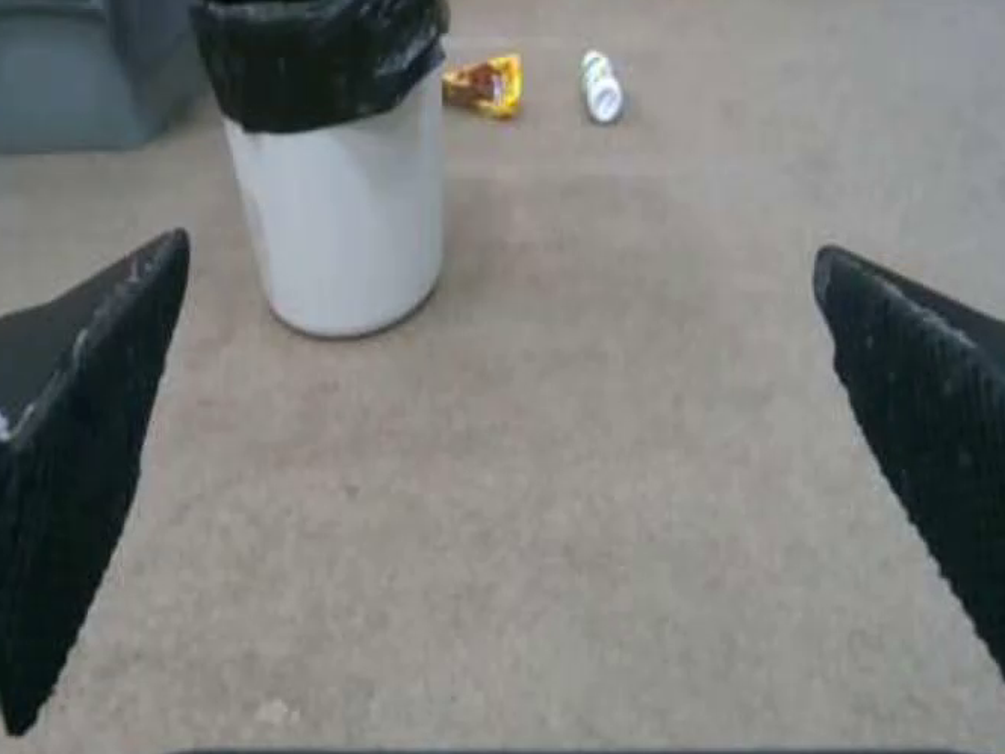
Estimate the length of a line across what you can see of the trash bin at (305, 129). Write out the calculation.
True size ≈ 19.8 cm
Endpoints: (226, 129), (441, 129)
Size in the image = 441 - 226 = 215 px
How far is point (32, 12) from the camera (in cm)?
104.9
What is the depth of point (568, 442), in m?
0.606
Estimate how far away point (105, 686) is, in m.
0.485
